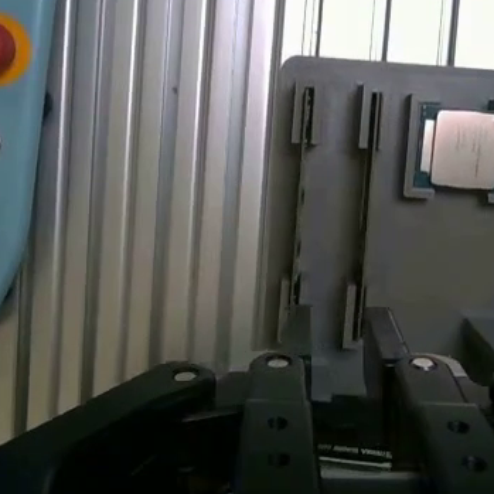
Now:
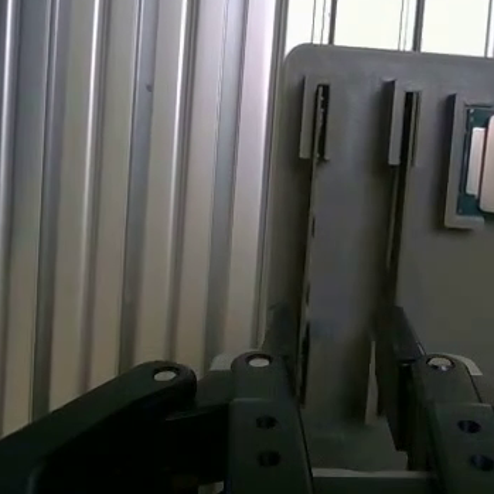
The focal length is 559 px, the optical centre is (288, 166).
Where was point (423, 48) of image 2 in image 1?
[389, 58]
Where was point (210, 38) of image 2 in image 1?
[222, 51]
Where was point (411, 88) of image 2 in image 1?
[376, 89]
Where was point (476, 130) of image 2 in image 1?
[427, 122]
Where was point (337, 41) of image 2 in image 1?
[321, 53]
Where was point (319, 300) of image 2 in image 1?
[308, 255]
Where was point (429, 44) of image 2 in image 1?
[394, 55]
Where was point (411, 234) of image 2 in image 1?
[379, 203]
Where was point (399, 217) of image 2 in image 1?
[369, 188]
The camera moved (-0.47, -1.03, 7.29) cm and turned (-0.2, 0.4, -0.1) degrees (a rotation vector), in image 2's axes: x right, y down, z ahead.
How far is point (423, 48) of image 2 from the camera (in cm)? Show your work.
Match in image 1: (389, 58)
Lens distortion: small
With the camera's turn undone = (389, 58) rotated by (0.2, -0.4, 0.1) degrees = (385, 56)
Parallax in x = 385 − 423 = -38 px
Pixels from centre = 385 − 288 = 97 px
Depth = (focal length × move right − pixels from centre × move ahead) ÷ parallax = (559 × (-0.47) − 97 × 7.29) ÷ (-38) = (-262.73 − 707.13) ÷ (-38) = -969.86 ÷ (-38) = 25.5 cm
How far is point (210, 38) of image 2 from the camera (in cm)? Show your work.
Match in image 1: (222, 51)
Lens distortion: small
With the camera's turn undone = (222, 51) rotated by (0.2, -0.4, 0.1) degrees = (218, 49)
Parallax in y = 49 − 38 = 11 px
Pixels from centre = 49 − 166 = -117 px
Depth = (focal length × move down − pixels from centre × move ahead) ÷ parallax = (559 × (-1.03) − (-117) × 7.29) ÷ 11 = (-575.77 − (-852.93)) ÷ 11 = 277.16 ÷ 11 = 25.2 cm
